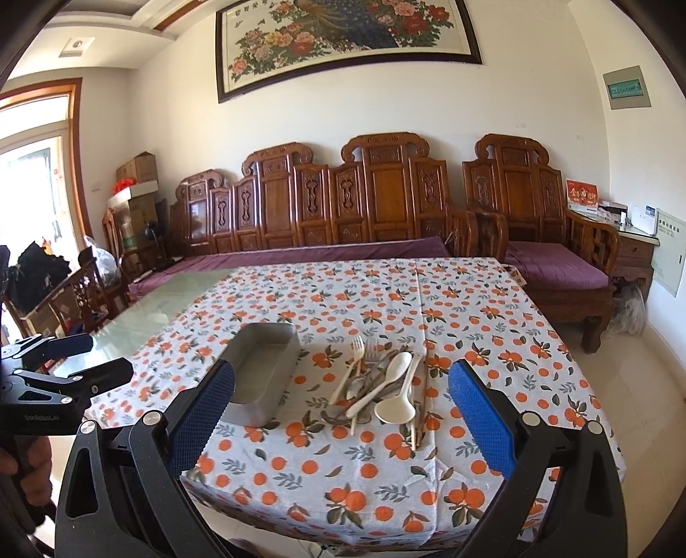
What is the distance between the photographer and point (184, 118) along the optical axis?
1.532 meters

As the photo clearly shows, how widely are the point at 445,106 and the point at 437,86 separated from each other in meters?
0.144

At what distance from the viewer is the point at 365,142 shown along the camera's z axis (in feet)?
4.540

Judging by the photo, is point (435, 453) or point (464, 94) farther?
point (464, 94)

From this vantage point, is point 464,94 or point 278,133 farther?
point 278,133

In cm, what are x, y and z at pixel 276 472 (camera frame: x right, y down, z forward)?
(-8.3, 23.2, 27.0)

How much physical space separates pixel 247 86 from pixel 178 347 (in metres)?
1.778

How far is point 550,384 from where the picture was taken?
31.3 centimetres

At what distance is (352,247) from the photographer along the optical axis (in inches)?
56.81

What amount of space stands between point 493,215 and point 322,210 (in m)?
0.993

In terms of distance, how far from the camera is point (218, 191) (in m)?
1.700

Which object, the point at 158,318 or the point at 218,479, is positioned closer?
the point at 218,479

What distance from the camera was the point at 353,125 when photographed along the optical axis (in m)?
1.392

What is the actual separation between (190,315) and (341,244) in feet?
3.335

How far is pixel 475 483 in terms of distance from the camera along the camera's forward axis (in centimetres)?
21.7

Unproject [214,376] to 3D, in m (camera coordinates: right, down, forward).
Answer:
(-0.052, 0.035, 0.095)

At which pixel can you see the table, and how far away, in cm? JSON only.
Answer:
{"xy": [343, 481], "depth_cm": 25.5}

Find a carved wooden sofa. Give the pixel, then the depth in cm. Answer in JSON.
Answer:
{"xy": [343, 206], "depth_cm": 152.1}

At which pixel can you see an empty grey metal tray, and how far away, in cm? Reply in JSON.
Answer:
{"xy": [251, 410], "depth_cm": 32.2}

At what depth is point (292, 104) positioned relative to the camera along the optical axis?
1.392 metres
